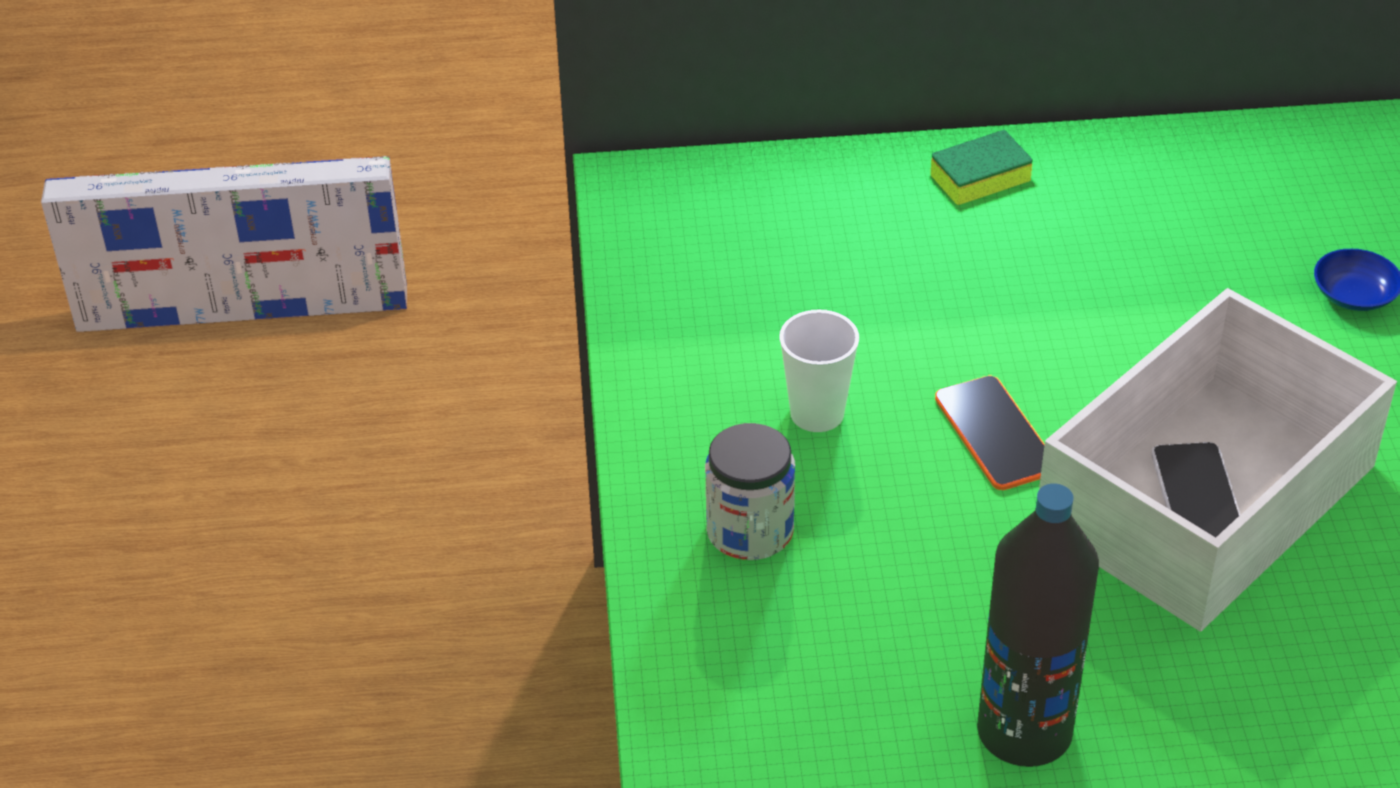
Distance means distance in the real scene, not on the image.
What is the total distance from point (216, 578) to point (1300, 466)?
1660 mm

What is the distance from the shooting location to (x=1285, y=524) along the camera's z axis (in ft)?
7.464

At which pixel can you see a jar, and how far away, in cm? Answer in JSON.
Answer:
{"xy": [750, 491], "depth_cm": 224.9}

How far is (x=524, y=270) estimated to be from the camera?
3767 millimetres

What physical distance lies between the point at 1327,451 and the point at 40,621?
1.832 m

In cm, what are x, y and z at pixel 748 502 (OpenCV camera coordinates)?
(4.6, 10.4, 225.3)

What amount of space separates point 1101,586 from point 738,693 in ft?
1.232

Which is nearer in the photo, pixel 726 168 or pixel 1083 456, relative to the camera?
pixel 1083 456

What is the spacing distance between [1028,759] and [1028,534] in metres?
0.266

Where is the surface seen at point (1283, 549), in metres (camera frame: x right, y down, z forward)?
(0.571, 0.152, 2.309)

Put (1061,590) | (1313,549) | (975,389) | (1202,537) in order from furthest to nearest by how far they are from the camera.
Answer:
(975,389), (1313,549), (1202,537), (1061,590)

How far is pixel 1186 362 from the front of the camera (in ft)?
7.900

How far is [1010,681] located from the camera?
6.765 feet

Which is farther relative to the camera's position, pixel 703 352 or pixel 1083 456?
pixel 703 352

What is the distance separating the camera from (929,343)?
253.7cm

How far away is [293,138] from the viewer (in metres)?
4.020

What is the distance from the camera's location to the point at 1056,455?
2.261 m

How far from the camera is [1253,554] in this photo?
224.8cm

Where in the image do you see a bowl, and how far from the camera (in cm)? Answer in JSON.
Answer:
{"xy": [1357, 279], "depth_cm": 259.3}
